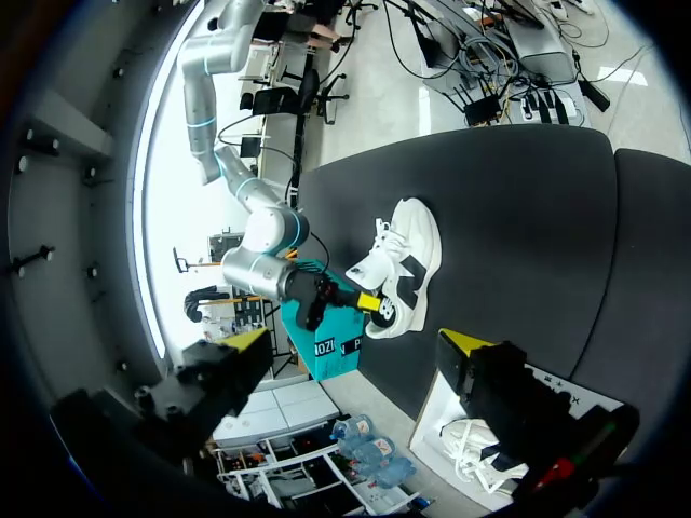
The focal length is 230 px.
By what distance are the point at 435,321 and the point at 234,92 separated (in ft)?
12.103

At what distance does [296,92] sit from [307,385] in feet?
14.064

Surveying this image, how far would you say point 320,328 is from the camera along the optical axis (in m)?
0.586

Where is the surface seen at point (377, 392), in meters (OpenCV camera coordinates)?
(0.264, 1.375, 1.946)

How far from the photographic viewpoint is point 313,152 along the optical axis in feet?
9.401

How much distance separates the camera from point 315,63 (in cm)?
276.5

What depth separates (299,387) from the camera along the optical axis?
3084 millimetres

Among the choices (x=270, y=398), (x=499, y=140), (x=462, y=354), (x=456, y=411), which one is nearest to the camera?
(x=462, y=354)

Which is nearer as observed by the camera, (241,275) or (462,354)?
(462,354)

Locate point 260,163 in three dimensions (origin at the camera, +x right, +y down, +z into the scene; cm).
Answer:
(-112.7, -113.1, 253.7)

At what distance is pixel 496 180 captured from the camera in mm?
303

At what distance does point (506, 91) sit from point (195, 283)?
12.773 feet

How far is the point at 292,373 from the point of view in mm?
3275

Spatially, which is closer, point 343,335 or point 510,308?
point 510,308

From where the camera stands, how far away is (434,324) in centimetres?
43.7

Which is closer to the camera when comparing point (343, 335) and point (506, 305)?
point (506, 305)

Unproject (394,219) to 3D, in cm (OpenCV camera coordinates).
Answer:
(8.7, -6.8, 44.3)

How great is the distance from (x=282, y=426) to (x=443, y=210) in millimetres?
3110

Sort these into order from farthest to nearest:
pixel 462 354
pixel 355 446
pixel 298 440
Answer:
pixel 298 440 > pixel 355 446 > pixel 462 354

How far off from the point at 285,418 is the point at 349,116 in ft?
12.309

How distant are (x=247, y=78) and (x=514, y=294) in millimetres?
3781

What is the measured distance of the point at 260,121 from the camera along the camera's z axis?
106.13 inches

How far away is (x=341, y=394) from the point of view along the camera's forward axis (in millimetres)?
2618
